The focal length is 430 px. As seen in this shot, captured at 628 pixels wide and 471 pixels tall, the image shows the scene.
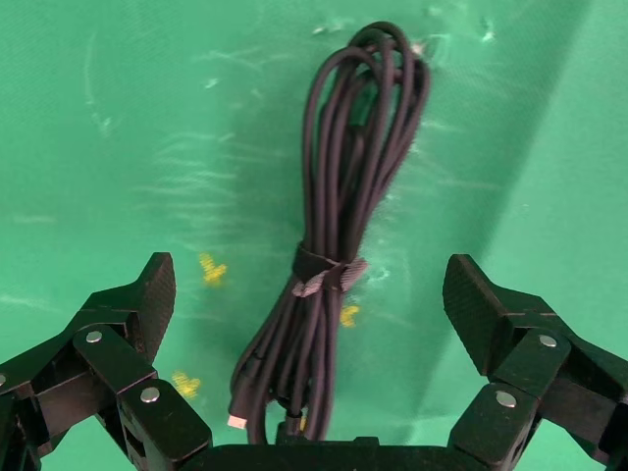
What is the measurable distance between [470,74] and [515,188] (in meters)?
0.052

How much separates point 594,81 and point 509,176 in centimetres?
4.9

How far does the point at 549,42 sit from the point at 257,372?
18.4 centimetres

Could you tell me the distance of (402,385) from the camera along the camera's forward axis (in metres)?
0.206

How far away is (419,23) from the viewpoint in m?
0.175

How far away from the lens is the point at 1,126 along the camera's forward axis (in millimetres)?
180

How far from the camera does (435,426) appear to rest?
211 millimetres

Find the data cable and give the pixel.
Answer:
[351, 186]

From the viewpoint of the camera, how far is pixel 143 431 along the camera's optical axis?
0.076 metres

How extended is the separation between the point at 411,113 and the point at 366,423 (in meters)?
0.147

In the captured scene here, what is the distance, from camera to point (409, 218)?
191 millimetres

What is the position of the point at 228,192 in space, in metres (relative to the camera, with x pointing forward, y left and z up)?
(0.187, 0.038, 0.019)

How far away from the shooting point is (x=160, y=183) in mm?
185

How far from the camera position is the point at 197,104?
179mm

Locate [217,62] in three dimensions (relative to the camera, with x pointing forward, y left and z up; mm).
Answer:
(176, 41, 72)
